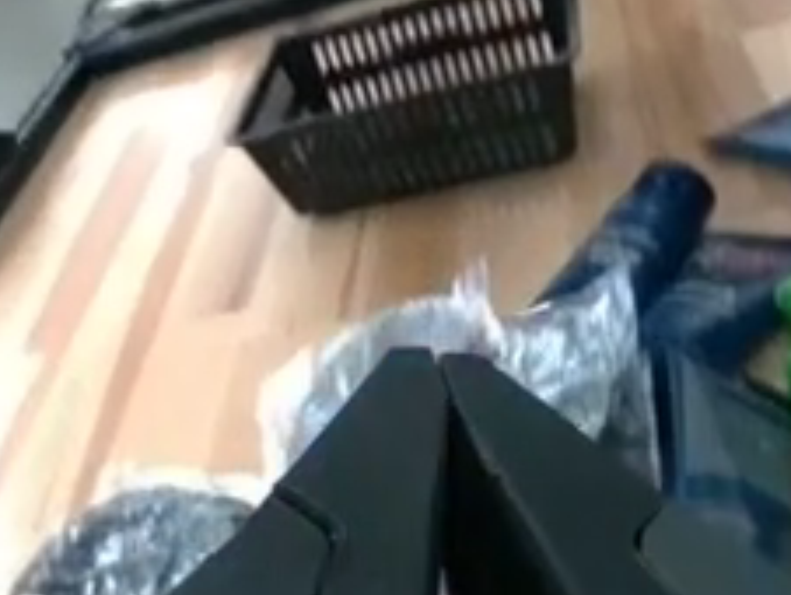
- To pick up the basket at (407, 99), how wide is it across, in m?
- 0.143 meters
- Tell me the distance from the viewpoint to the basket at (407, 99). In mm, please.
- 465 millimeters
